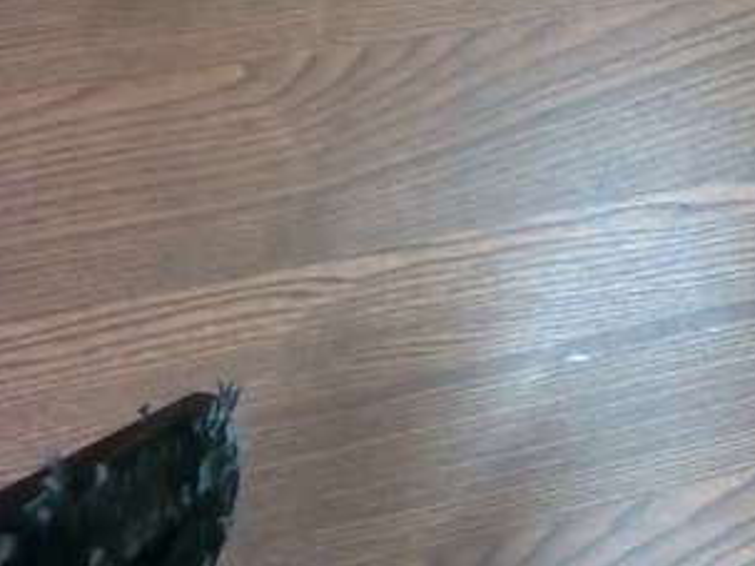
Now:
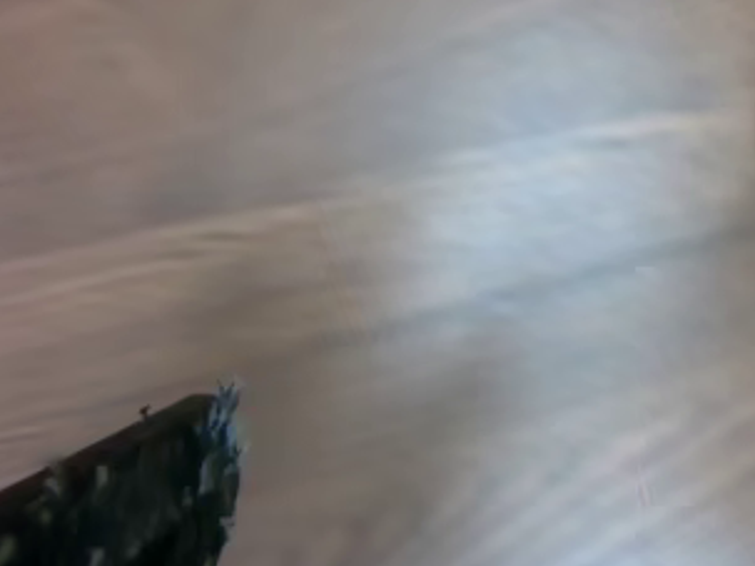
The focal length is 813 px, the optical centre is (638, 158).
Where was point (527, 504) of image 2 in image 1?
[594, 549]
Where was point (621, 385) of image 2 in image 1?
[688, 437]
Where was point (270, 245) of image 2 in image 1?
[372, 289]
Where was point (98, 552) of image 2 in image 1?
on the gripper
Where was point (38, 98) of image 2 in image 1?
[188, 153]
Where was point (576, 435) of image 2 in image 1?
[644, 483]
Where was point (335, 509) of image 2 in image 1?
[416, 540]
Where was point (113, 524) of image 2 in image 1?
on the gripper
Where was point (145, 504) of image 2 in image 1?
on the gripper
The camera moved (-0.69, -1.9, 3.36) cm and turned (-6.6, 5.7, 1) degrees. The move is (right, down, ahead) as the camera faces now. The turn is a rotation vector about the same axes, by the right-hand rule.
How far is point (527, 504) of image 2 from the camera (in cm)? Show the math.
Match in image 1: (594, 549)
Lens distortion: small
With the camera's turn undone = (594, 549) rotated by (6.6, -5.7, -1) degrees = (522, 444)
Shift in y = 444 - 504 = -60 px
Pixels from centre = 444 - 158 = 286 px
Depth = (focal length · move down - pixels from centre · move ahead) / shift = (813 · (-1.9) - 286 · 3.36) / (-60) = (-1544.7 - 960.96) / (-60) = -2505.66 / (-60) = 41.8 cm
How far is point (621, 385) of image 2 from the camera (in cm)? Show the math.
Match in image 1: (688, 437)
Lens distortion: small
With the camera's turn undone = (688, 437) rotated by (6.6, -5.7, -1) degrees = (611, 335)
Shift in y = 335 - 385 = -50 px
Pixels from centre = 335 - 158 = 177 px
Depth = (focal length · move down - pixels from centre · move ahead) / shift = (813 · (-1.9) - 177 · 3.36) / (-50) = (-1544.7 - 594.72) / (-50) = -2139.42 / (-50) = 42.8 cm
